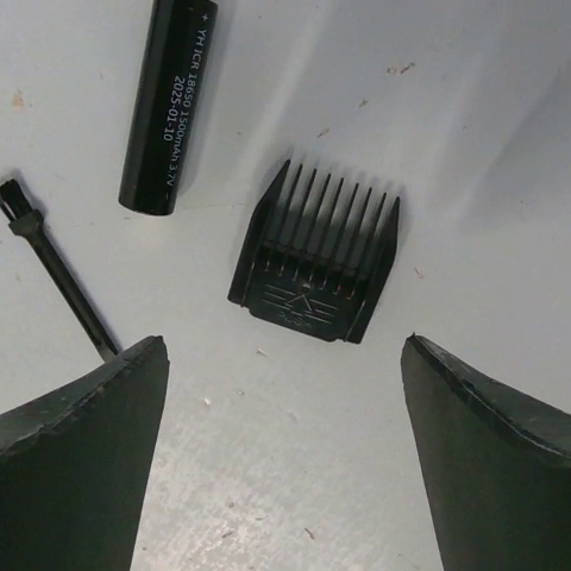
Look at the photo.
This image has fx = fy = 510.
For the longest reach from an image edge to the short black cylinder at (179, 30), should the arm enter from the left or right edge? right
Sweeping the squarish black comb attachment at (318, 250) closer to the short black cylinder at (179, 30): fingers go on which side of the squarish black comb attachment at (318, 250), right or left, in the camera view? right
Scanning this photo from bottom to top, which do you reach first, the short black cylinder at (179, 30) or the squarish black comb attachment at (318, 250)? the squarish black comb attachment
